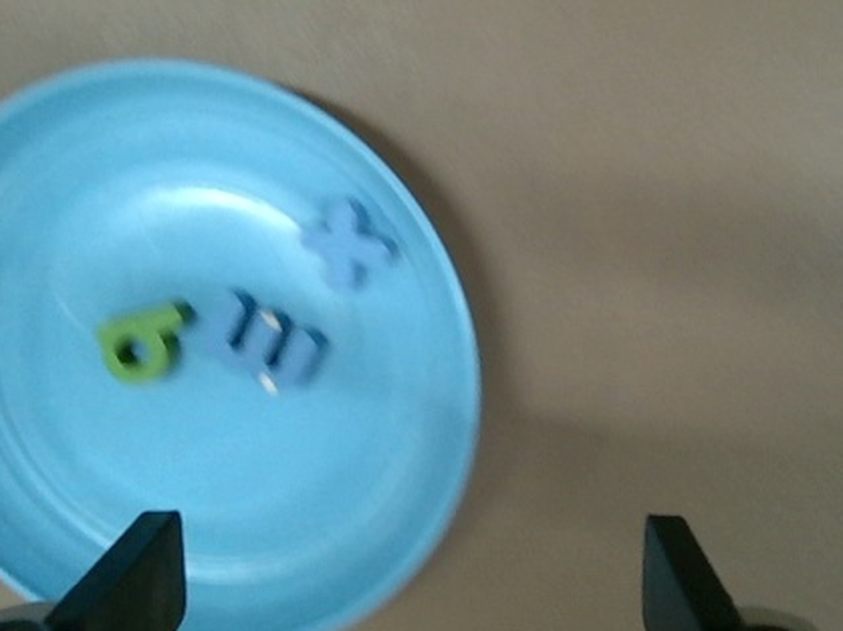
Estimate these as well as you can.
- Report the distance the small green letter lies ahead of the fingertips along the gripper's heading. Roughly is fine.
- 11cm ahead.
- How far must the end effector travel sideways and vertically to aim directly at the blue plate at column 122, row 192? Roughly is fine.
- Translate 10cm to the left and 8cm up.
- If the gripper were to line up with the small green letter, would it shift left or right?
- Hmm, left.
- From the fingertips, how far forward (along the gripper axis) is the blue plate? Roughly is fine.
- 10cm or so.
